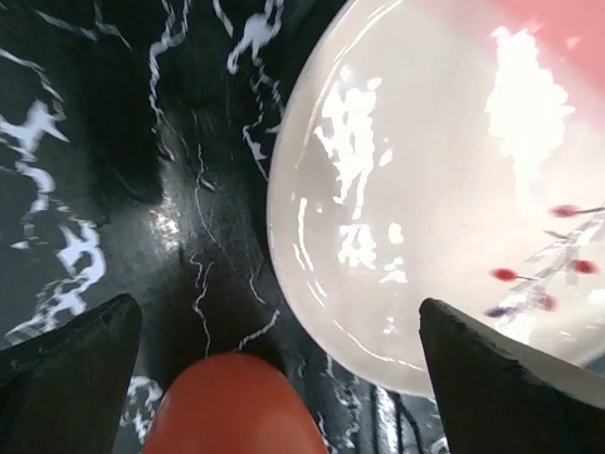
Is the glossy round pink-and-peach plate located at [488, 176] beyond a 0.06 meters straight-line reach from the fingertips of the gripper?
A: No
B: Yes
B
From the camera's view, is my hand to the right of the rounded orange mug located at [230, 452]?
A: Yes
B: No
A
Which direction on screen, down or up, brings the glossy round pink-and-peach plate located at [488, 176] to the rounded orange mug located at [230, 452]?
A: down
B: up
A
